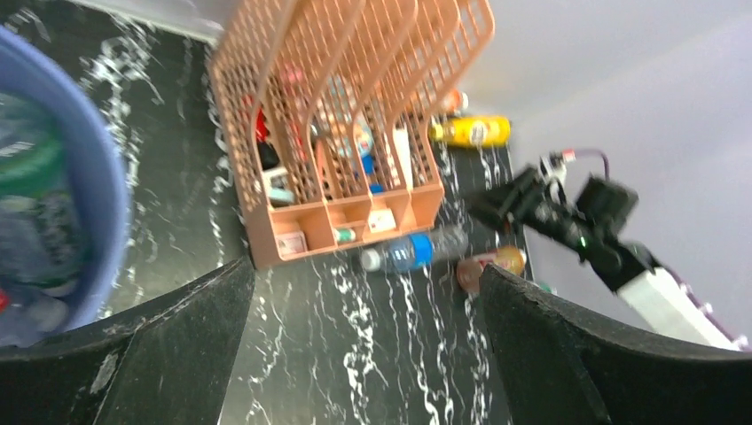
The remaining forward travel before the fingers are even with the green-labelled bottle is 0.096 m.
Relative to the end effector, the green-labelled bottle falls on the left.
